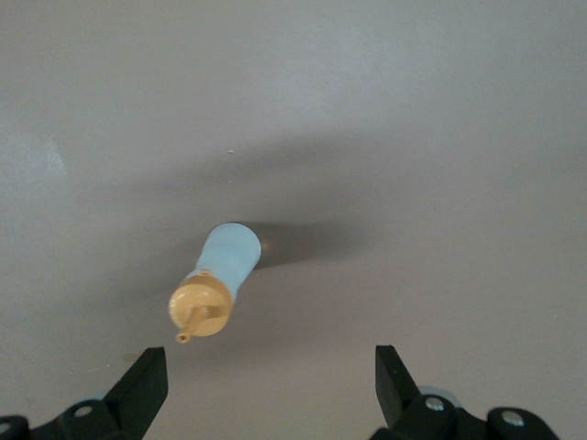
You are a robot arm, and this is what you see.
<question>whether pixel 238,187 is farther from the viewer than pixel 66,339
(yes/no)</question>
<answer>No</answer>
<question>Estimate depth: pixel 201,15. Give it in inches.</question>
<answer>Around 15.3 inches</answer>
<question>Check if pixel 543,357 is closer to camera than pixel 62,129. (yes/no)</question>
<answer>No</answer>
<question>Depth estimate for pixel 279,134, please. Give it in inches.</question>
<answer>Around 16.6 inches</answer>
